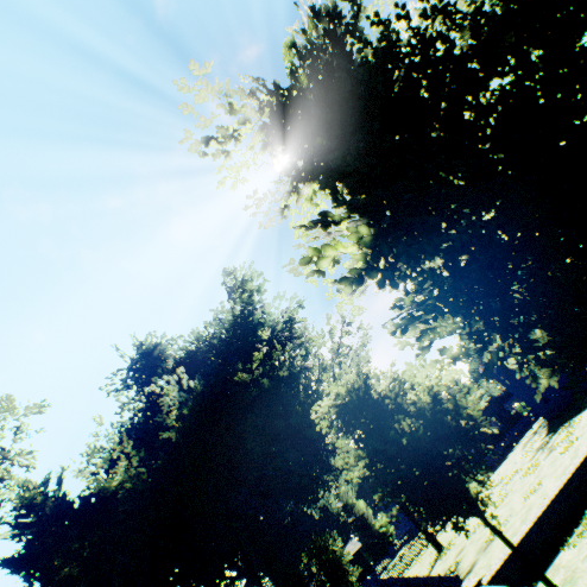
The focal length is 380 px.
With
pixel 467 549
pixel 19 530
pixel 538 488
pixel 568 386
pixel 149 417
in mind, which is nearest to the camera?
pixel 568 386

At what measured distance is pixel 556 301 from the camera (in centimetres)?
326

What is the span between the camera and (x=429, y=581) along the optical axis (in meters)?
14.9

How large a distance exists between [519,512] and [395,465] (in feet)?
36.8

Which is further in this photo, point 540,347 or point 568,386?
point 568,386

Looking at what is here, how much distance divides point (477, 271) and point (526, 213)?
0.61m

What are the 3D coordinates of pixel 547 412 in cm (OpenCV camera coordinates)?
(2306, 1088, 3286)

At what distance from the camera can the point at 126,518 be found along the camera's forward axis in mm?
24440

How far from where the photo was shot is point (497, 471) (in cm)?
3509

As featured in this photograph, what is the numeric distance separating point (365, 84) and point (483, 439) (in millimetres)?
50182

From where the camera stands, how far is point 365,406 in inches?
448

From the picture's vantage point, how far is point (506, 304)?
4.04 meters

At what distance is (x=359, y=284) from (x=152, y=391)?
41.6 m

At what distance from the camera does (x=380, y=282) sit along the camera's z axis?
357 centimetres

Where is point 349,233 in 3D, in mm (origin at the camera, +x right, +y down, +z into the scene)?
(593, -611, 3958)

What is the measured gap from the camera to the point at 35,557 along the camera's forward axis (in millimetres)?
27471

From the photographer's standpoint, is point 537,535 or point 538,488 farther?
point 538,488

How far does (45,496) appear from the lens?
30957 mm

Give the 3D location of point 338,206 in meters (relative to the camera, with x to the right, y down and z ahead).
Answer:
(0.38, -0.72, 3.21)

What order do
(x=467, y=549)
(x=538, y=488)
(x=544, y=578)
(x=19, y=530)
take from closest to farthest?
1. (x=544, y=578)
2. (x=538, y=488)
3. (x=467, y=549)
4. (x=19, y=530)

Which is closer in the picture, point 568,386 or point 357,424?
point 568,386

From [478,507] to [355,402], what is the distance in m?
4.60

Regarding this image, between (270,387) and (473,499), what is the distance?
18662mm
